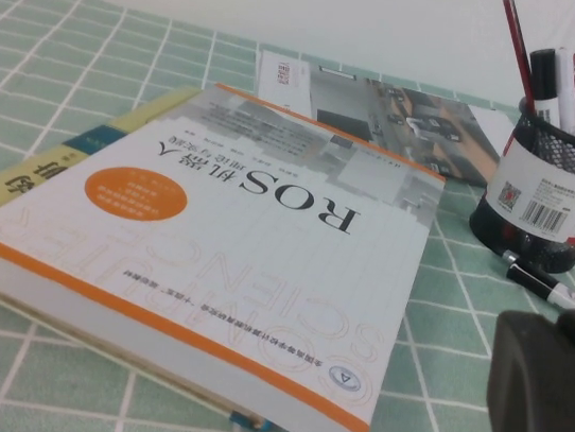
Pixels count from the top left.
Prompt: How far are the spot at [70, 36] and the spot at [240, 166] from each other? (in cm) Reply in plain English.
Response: The spot at [70, 36] and the spot at [240, 166] sit about 32 centimeters from each other.

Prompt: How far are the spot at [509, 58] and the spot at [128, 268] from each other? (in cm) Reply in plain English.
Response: The spot at [509, 58] and the spot at [128, 268] sit about 61 centimeters from each other.

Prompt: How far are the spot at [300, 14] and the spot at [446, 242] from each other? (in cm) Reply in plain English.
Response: The spot at [300, 14] and the spot at [446, 242] sit about 38 centimeters from each other.

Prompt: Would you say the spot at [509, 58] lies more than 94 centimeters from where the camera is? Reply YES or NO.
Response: NO

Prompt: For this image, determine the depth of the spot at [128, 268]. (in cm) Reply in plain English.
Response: From the lens, the spot at [128, 268] is about 29 centimeters away.

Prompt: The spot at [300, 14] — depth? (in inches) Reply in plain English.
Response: From the viewpoint of this photo, the spot at [300, 14] is 29 inches away.

